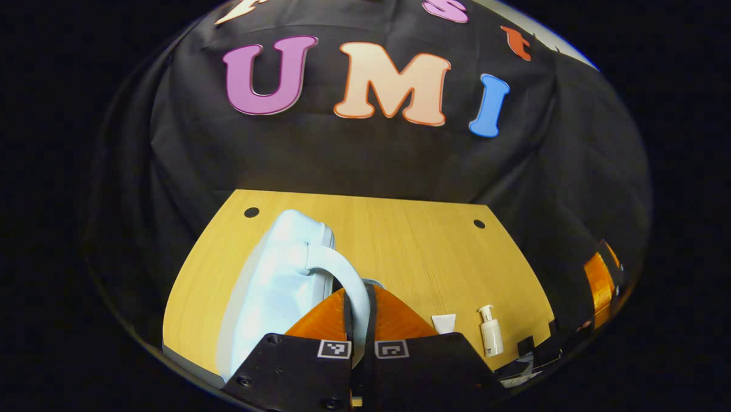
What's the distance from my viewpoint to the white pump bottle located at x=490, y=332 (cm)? 28.3cm
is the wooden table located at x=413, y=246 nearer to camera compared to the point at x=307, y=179 yes
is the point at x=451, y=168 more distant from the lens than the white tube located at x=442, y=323 yes
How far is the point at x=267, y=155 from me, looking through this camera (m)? 0.588m
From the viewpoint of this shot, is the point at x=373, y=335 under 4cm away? no
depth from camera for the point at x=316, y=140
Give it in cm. 56.9cm
